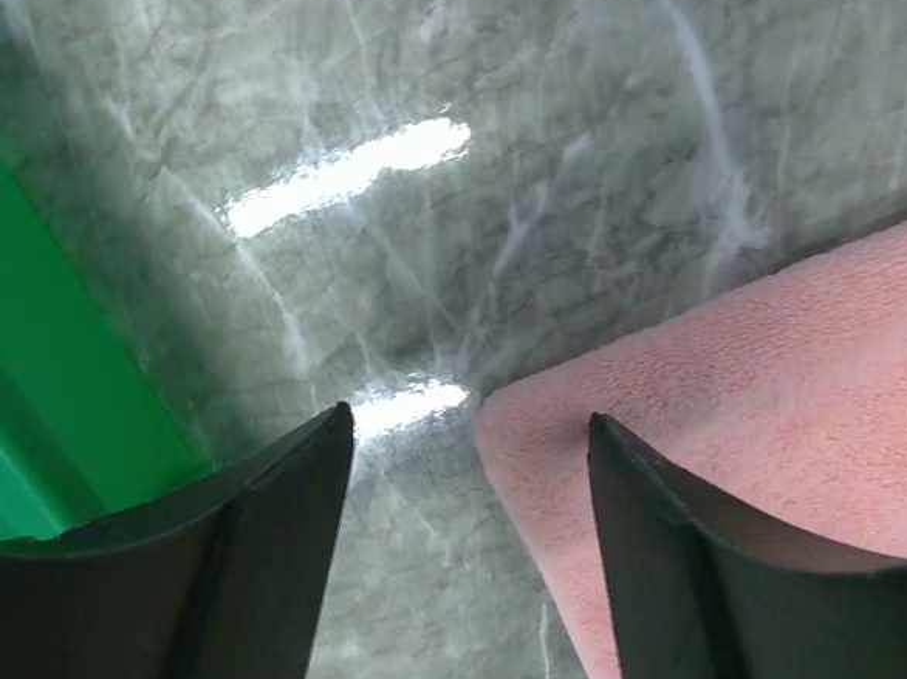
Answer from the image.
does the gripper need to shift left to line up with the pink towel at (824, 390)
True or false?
False

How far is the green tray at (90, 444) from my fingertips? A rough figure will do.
About 9 centimetres

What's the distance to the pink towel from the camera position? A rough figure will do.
About 16 centimetres

